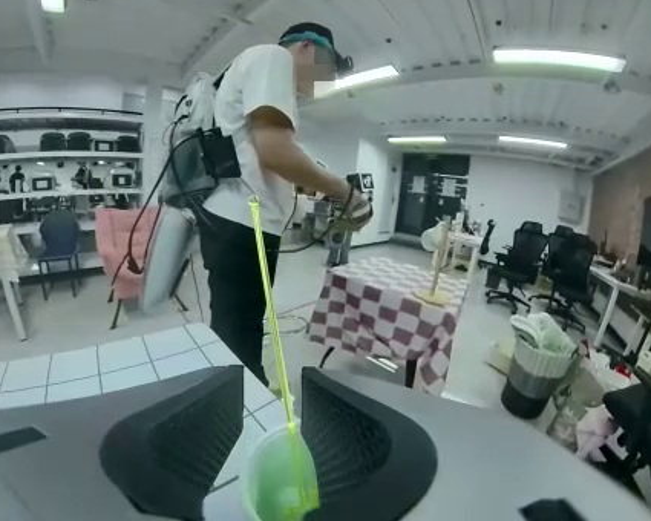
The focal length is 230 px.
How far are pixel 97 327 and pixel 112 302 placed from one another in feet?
1.385

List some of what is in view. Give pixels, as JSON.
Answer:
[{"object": "star stick", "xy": [278, 350]}, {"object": "cup", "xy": [279, 500]}]

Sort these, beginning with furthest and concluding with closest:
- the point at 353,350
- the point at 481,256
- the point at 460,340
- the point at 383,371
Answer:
the point at 481,256
the point at 460,340
the point at 383,371
the point at 353,350

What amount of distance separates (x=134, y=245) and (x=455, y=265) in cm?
563.7

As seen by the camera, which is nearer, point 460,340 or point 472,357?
point 472,357

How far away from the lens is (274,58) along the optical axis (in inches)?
19.68

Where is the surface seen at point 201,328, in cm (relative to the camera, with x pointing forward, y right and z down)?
(33.6, -19.9, 11.5)

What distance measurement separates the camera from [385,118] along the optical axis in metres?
4.452

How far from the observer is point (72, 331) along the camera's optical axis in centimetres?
105.0

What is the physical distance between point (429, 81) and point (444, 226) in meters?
2.775

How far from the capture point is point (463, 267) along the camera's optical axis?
489.9 cm

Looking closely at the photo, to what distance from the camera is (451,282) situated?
1273 mm

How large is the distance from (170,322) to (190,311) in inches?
8.90

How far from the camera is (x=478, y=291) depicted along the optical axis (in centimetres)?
344.5

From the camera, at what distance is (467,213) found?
13.369 feet

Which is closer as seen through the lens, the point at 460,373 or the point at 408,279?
the point at 408,279

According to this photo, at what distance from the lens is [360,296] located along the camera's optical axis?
1107mm

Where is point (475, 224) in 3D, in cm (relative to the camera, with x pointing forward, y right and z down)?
(453.2, 311.5, -70.5)
